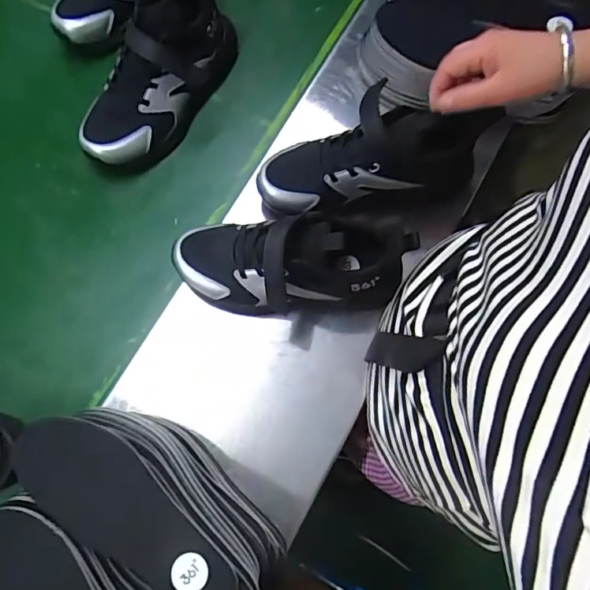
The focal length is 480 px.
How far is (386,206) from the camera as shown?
548 mm

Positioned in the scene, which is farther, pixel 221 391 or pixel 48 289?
pixel 221 391

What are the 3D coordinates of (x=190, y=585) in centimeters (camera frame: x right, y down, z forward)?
(-7.8, 21.6, 34.7)

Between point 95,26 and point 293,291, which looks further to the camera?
point 95,26

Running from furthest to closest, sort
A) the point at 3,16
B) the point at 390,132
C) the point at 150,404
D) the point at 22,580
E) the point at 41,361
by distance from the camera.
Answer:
the point at 150,404
the point at 3,16
the point at 41,361
the point at 390,132
the point at 22,580

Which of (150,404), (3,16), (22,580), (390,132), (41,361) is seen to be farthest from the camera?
(150,404)

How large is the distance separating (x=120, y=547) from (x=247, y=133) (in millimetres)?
473

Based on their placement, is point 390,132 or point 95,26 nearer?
point 390,132

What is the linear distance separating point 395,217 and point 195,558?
1.383 ft

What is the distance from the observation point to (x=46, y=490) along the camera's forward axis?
37.7cm

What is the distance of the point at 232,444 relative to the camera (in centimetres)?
119.7

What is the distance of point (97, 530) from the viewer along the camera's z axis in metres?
0.371

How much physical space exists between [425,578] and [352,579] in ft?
0.463

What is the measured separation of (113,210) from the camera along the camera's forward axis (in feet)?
1.875

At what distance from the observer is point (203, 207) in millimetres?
574

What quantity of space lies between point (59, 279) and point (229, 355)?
0.636m

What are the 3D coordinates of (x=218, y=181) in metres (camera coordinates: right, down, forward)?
(-0.093, -0.136, 0.583)

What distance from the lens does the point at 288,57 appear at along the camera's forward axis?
0.670m

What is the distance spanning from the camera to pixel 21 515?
36.1 centimetres

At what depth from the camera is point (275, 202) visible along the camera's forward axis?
0.515m

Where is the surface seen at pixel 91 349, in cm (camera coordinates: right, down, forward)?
(-23.3, 6.3, 53.8)

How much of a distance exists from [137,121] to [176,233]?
134 mm

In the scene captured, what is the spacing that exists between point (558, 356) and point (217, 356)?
100.3 cm
